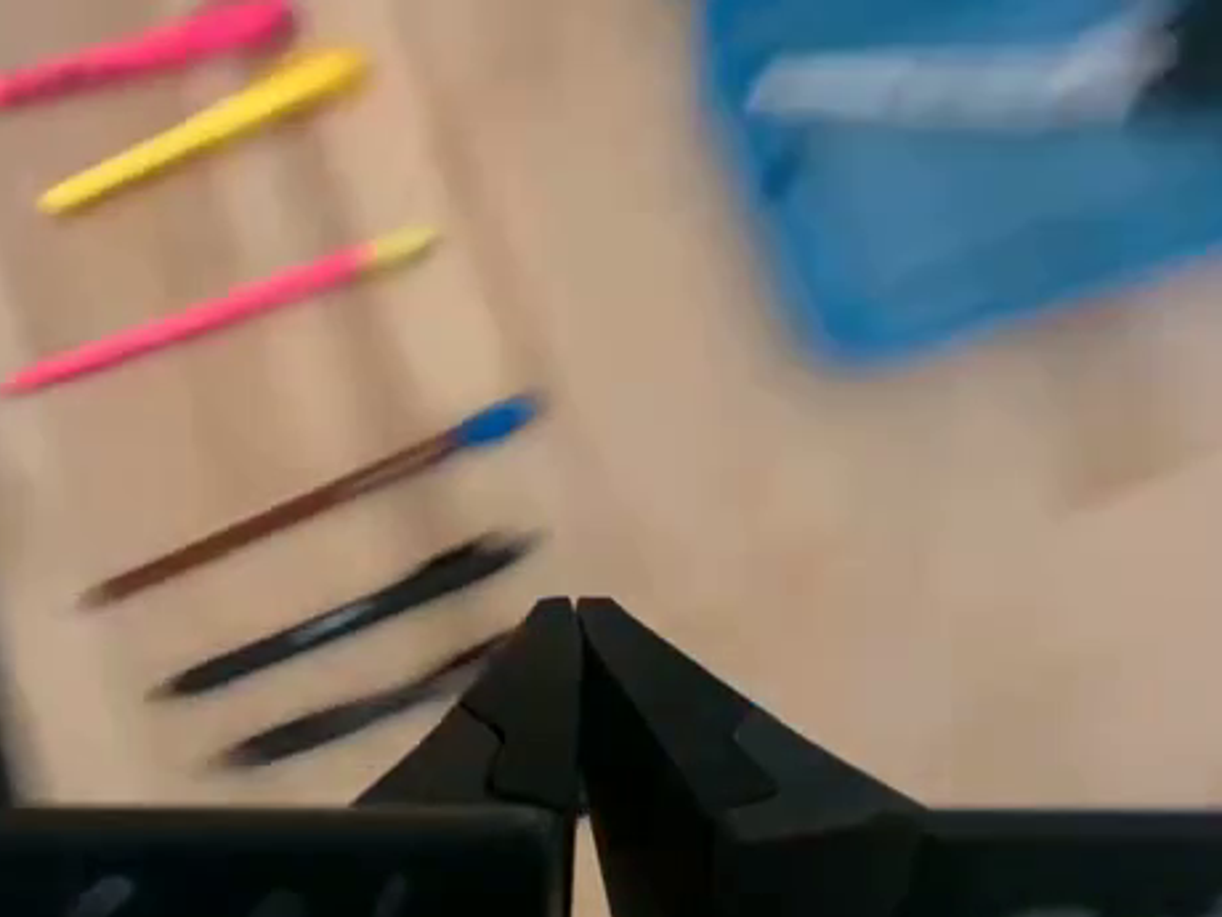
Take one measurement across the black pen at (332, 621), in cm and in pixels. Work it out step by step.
True size ≈ 14.5 cm
Edges: (161, 695), (530, 537)
Size in pixels = sqrt((530 - 161)^2 + (695 - 537)^2) = 401 px
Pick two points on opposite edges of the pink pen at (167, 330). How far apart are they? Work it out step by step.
True size ≈ 17.8 cm
Edges: (3, 390), (435, 233)
Size in pixels = sqrt((435 - 3)^2 + (390 - 233)^2) = 460 px
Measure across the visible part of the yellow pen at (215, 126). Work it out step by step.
True size ≈ 13.7 cm
Edges: (44, 212), (360, 54)
Size in pixels = sqrt((360 - 44)^2 + (212 - 54)^2) = 353 px
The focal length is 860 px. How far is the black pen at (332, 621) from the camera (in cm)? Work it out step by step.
Depth = focal length * true size / size in pixels = 860 * 14.5 / 401 = 31.1 cm
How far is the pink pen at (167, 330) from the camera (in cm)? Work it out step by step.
Depth = focal length * true size / size in pixels = 860 * 17.8 / 460 = 33.3 cm
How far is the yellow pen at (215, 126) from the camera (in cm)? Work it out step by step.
Depth = focal length * true size / size in pixels = 860 * 13.7 / 353 = 33.4 cm
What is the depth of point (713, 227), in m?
0.288
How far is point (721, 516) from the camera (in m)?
0.281
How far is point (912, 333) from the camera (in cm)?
27.5
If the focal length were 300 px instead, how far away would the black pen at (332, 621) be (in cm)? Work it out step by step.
Depth = focal length * true size / size in pixels = 300 * 14.5 / 401 = 10.8 cm
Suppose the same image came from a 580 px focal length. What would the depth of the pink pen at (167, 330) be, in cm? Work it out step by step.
Depth = focal length * true size / size in pixels = 580 * 17.8 / 460 = 22.4 cm
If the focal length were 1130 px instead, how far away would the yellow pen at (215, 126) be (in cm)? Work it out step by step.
Depth = focal length * true size / size in pixels = 1130 * 13.7 / 353 = 43.9 cm
